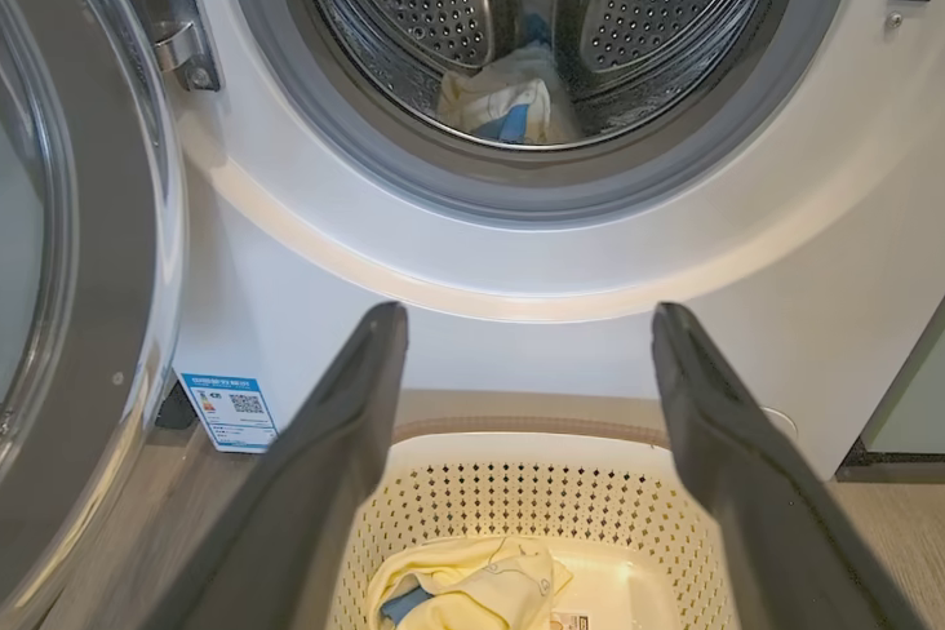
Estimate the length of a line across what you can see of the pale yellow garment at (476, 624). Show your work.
Actual span ≈ 13.4 cm
Edges: (368, 624), (548, 624)
Apparent span = 548 - 368 = 180 px
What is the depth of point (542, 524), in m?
0.56
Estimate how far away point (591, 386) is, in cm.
52.4
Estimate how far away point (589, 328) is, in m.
0.48
